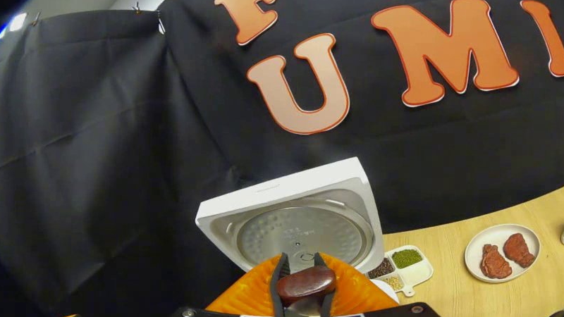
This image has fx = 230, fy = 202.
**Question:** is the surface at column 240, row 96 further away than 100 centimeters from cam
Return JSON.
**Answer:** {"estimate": false}

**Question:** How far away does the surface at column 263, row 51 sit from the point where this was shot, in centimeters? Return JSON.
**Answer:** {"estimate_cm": 69}

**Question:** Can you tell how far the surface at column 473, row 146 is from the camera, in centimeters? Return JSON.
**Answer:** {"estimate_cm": 50}

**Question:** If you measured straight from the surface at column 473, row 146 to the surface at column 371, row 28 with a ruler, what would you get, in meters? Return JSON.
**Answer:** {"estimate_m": 0.50}

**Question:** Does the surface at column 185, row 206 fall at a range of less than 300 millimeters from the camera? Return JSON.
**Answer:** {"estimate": false}

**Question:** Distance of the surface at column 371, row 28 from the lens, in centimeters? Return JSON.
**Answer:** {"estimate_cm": 50}

